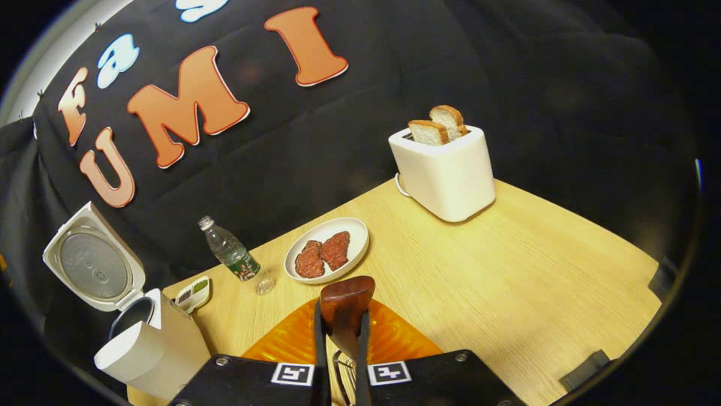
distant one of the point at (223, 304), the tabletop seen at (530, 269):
The point at (223, 304)
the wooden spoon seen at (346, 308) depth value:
106 millimeters
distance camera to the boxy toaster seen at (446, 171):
357 millimeters
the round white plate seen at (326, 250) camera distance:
504 millimeters
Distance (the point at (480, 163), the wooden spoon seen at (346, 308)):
350 millimeters
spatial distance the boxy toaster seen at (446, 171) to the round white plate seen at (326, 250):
305 millimeters
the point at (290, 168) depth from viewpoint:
687 millimeters
